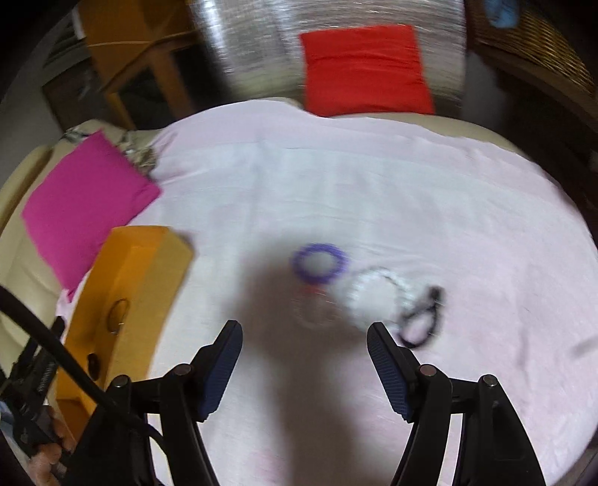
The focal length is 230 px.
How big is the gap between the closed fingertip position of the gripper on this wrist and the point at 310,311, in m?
0.094

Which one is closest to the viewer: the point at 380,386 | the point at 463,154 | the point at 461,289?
the point at 380,386

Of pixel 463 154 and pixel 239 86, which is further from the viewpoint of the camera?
pixel 239 86

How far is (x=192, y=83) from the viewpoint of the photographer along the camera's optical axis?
0.638 metres

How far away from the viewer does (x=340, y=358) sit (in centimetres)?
19.1

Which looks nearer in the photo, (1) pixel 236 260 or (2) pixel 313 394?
(2) pixel 313 394

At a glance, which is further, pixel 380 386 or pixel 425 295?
pixel 425 295

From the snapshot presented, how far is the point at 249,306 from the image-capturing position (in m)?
0.240

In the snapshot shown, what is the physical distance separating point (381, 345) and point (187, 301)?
0.251 m

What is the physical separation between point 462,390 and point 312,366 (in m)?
0.148

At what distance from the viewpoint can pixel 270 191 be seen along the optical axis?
1.131ft

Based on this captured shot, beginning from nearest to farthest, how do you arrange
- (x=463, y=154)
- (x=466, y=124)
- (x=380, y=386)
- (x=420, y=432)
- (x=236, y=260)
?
1. (x=420, y=432)
2. (x=380, y=386)
3. (x=236, y=260)
4. (x=463, y=154)
5. (x=466, y=124)

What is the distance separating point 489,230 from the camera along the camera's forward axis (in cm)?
22.3

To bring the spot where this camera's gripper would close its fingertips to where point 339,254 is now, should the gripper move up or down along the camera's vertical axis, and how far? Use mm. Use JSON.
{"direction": "up", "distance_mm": 46}

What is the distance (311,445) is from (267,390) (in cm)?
6.7

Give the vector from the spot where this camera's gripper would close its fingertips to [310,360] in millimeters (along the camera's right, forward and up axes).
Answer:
(6, 67, -51)

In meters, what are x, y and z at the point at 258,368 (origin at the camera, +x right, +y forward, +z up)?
(-0.042, 0.202, -0.100)

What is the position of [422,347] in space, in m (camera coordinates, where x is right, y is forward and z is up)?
(0.107, 0.177, -0.075)

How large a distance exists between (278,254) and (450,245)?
7.98 inches

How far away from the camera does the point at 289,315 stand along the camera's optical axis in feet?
0.738

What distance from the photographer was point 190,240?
32.7 centimetres

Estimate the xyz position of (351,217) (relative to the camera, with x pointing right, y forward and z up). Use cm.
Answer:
(6.0, 27.6, 5.7)

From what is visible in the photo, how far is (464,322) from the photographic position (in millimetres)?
178

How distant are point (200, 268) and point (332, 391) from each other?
22.5 centimetres

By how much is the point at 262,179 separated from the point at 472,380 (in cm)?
40.5

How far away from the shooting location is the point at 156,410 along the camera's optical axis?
5.9 cm

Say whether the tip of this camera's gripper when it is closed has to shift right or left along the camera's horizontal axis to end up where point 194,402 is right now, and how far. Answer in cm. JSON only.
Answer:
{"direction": "left", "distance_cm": 3.8}
